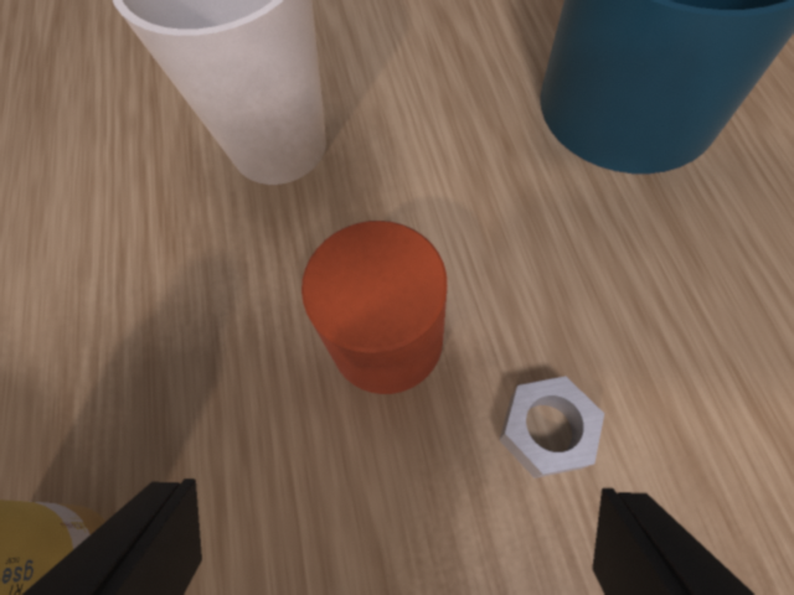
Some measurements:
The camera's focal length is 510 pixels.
### how much further forward from the gripper tips to the cup at x=243, y=76
(Unit: cm) A rough figure will do. Answer in JSON.
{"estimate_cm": 12}

### Align with the nut at x=575, y=413: left or right? Answer in JSON.
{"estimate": "right"}

### Which way is pixel x=776, y=34 from the fingertips, left or right, and how far? (Unit: cm) A rough figure will do. Answer in JSON. Count right as positive.
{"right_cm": 13}

### how should u move the fingers to reach the mug at x=655, y=76 (side, height, depth)
(Unit: cm) A rough figure will do. Answer in JSON. Positive means right and up and forward.
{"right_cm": 10, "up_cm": 10, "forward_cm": 13}

